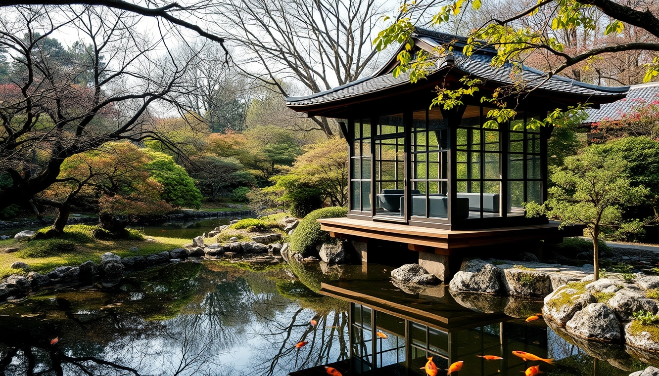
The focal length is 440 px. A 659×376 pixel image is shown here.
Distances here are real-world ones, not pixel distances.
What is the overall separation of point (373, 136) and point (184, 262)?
5.12 meters

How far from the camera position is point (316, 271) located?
8.41 m

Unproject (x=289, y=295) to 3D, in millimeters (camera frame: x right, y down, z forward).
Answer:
(-610, 1655, 6700)

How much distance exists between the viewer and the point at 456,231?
263 inches

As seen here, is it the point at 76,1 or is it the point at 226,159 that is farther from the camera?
the point at 226,159

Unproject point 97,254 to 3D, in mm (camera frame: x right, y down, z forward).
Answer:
(-4733, 1351, 8909)

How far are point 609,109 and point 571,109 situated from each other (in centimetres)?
1053

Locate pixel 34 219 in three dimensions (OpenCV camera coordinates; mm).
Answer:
(-11500, 1215, 17042)

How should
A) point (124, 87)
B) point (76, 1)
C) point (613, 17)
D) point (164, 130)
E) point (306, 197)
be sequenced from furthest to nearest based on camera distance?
point (164, 130) > point (306, 197) > point (124, 87) > point (613, 17) > point (76, 1)

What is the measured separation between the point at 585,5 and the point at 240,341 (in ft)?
15.5

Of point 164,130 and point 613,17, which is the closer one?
point 613,17

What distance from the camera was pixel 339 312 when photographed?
567 centimetres

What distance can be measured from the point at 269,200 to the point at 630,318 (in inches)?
473

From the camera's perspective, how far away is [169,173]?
693 inches

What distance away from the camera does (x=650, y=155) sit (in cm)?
909

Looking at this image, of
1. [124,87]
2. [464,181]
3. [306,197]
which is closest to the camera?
[464,181]

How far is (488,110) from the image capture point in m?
7.51

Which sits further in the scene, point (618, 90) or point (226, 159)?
point (226, 159)

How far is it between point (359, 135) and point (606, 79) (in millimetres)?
16040

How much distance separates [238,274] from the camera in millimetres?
8456

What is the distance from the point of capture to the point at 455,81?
6262 millimetres

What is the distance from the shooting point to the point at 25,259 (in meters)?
8.16

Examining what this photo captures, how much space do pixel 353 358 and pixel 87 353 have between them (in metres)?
2.68
